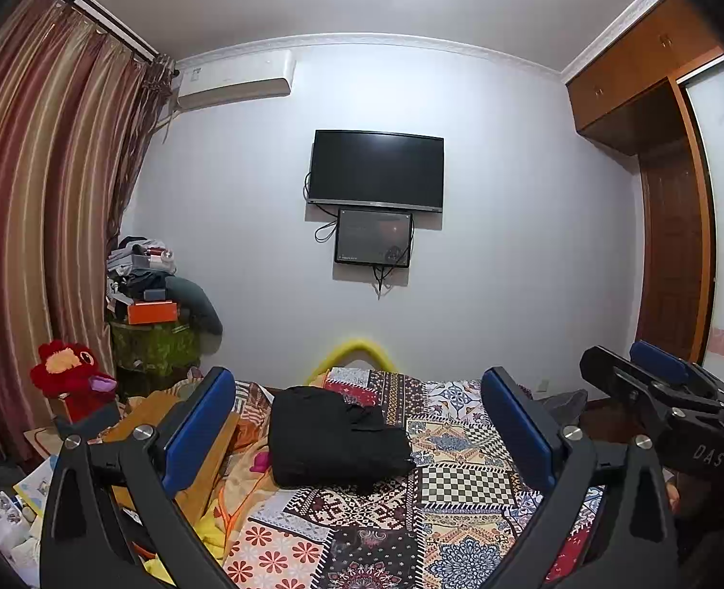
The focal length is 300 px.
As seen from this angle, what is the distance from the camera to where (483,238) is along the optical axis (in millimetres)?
1548

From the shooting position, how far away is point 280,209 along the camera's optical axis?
1.570m

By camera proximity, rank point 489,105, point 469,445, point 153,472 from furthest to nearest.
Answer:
point 489,105 > point 469,445 > point 153,472

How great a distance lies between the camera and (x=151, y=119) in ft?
4.541

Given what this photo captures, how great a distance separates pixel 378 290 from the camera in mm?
1607

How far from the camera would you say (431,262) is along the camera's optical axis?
62.07 inches

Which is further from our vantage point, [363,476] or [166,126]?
[166,126]

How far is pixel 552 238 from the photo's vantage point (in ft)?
5.007

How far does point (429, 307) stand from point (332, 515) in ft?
4.333

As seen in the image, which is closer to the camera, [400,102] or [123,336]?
[123,336]

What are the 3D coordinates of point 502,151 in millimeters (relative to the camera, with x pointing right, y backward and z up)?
(852, -1479, 854)

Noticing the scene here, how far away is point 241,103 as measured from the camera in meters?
1.498

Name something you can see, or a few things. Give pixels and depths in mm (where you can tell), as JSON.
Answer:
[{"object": "black garment", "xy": [338, 438], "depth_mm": 533}, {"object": "red plush toy", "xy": [69, 375]}, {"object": "TV", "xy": [377, 166], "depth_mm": 1459}, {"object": "curtains", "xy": [36, 217]}, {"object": "wardrobe", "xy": [670, 265]}, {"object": "patchwork bedspread", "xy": [459, 486], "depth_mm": 457}]

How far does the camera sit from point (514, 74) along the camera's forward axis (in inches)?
55.18

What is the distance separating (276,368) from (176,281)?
773 mm

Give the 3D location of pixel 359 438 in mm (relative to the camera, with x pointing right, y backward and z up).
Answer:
(-5, -547, -292)

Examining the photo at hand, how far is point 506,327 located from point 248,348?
1550 millimetres

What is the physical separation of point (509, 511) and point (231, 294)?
1677 mm
